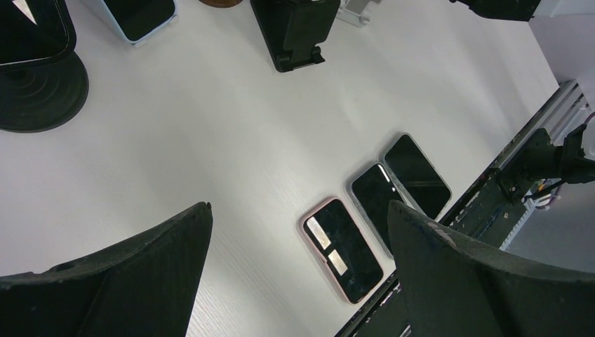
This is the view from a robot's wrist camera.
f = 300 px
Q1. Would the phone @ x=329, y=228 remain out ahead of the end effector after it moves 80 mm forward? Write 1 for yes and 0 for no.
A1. 1

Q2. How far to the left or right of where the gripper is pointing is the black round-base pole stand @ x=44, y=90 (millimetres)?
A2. Left: 265 mm

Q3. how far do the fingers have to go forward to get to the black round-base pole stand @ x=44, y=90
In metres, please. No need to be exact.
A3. 0.18 m

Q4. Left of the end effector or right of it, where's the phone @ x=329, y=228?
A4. Right

